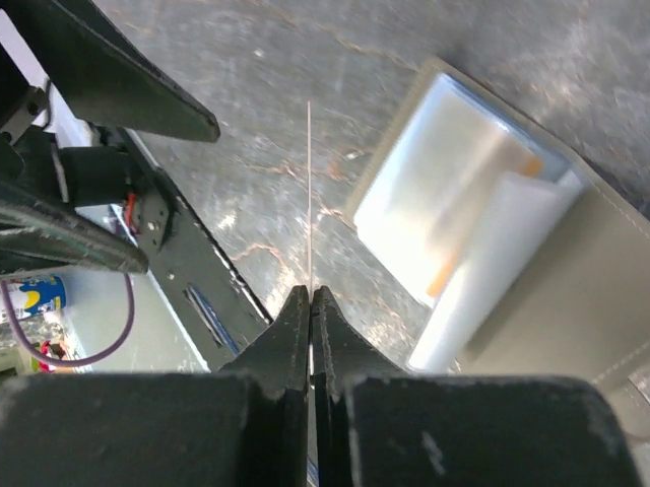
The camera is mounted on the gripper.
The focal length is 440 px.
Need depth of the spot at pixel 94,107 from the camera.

0.193 meters

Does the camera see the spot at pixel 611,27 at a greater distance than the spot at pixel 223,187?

no

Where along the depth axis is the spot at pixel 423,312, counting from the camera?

0.245 meters

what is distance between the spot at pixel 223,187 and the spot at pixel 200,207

0.046 meters

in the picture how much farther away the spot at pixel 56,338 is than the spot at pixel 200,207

0.448 meters

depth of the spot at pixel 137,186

0.461 meters

